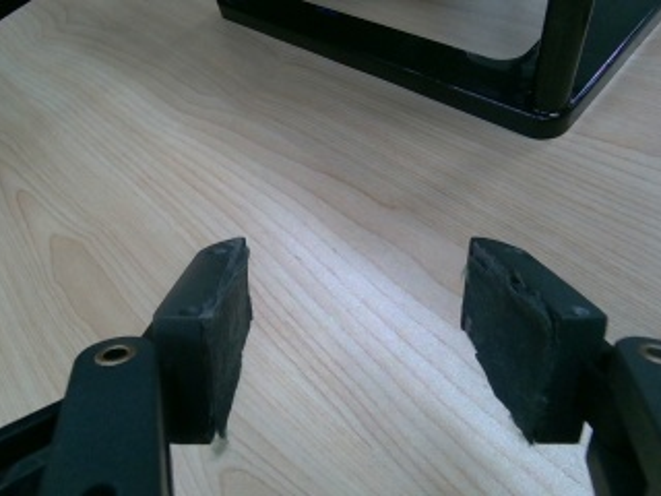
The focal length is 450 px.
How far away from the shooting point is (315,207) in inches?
8.77

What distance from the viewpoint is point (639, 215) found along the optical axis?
7.24 inches

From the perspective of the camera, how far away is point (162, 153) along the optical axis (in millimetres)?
271

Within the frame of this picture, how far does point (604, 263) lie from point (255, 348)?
144mm

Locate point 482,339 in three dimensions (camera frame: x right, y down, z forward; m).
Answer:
(0.032, 0.019, 0.094)

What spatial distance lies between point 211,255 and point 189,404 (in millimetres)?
30

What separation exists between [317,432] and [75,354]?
0.405 ft

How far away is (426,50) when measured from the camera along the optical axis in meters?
0.250

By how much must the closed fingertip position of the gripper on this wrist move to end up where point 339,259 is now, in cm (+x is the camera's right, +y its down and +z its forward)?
(-0.2, -0.1, 9.1)

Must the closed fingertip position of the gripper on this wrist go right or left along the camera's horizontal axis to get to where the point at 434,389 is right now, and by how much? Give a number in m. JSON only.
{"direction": "right", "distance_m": 0.032}

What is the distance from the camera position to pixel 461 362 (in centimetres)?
16.8

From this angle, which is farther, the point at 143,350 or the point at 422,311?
the point at 422,311

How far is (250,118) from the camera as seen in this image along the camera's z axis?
10.61 inches

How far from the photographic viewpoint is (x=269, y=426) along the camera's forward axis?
0.560ft

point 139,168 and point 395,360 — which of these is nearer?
point 395,360

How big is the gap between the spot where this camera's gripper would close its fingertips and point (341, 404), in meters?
0.078

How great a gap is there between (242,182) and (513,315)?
0.187 metres

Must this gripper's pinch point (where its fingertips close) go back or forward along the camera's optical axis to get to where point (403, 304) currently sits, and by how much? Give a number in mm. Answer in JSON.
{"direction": "forward", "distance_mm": 73}

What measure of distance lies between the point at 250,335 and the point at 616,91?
0.209m

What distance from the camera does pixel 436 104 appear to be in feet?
0.796

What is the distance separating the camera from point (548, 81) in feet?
0.641

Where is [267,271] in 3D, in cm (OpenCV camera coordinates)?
(-2.9, 1.1, 20.8)

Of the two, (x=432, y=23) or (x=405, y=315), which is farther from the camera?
(x=432, y=23)

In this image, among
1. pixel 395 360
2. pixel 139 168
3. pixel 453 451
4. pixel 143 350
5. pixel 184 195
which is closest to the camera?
pixel 143 350

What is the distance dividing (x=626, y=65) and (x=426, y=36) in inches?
4.28

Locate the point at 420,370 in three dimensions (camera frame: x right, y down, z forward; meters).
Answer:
(0.034, 0.046, 0.170)

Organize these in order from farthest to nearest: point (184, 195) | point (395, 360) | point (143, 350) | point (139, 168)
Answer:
point (139, 168) > point (184, 195) > point (395, 360) > point (143, 350)
